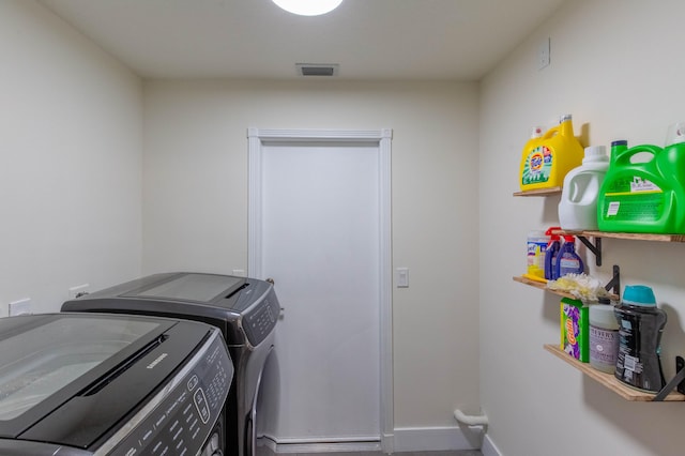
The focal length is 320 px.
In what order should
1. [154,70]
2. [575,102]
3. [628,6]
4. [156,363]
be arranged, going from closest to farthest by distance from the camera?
[156,363] < [628,6] < [575,102] < [154,70]

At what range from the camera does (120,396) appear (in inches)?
21.9

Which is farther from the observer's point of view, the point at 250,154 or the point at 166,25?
the point at 250,154

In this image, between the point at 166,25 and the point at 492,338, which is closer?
the point at 166,25

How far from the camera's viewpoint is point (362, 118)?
1993 mm

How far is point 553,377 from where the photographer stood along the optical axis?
1.38 metres

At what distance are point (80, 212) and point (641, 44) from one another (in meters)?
2.26

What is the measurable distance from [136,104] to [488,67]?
81.8 inches

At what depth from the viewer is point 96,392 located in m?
0.57

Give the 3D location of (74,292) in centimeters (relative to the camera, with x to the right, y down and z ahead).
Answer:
(-123, 30, 146)

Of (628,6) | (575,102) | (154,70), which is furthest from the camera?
(154,70)

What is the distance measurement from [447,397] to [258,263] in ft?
4.79

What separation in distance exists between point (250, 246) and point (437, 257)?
1.16m

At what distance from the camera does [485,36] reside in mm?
1529

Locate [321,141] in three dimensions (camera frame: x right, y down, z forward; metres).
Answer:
(-0.13, -0.55, 2.05)

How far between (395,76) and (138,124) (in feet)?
5.17

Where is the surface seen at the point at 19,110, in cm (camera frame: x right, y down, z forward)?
(-123, -45, 121)

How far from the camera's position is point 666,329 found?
0.91 meters

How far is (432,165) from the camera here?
6.61ft

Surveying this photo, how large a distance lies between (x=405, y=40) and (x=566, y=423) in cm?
182

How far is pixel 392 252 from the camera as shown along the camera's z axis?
201cm

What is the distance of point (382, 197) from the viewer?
200cm

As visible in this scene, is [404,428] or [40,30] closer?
[40,30]
